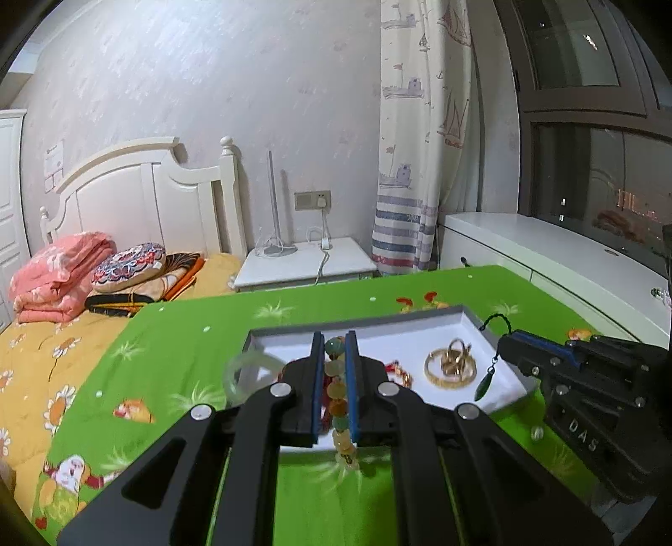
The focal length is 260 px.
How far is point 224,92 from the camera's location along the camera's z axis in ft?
3.037

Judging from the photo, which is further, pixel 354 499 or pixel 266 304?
pixel 266 304

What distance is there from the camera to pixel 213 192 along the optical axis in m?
1.077

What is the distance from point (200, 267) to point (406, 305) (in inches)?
36.72

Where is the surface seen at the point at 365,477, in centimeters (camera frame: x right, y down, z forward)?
(2.4, 15.9, 15.9)

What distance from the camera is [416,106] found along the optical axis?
797 millimetres

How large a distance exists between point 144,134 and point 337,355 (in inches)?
58.13

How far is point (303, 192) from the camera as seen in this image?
1.189 metres

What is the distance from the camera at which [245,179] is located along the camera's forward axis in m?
1.117

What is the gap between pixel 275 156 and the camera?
3.609ft

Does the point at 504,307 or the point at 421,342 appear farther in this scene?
the point at 504,307

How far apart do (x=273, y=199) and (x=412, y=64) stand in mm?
868

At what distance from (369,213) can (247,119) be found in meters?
0.770

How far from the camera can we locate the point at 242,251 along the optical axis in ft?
3.944

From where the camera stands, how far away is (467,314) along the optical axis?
1.037ft

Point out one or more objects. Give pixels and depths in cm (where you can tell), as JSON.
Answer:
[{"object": "green pendant", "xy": [482, 384]}, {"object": "white nightstand", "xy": [306, 262], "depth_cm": 100.8}, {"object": "white cabinet", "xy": [566, 256]}, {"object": "bed", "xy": [55, 336]}, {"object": "small clear bead", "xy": [536, 432]}]

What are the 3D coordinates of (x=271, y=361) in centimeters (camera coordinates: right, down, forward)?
(-6.4, 8.7, 24.8)

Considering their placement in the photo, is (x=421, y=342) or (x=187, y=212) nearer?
(x=421, y=342)
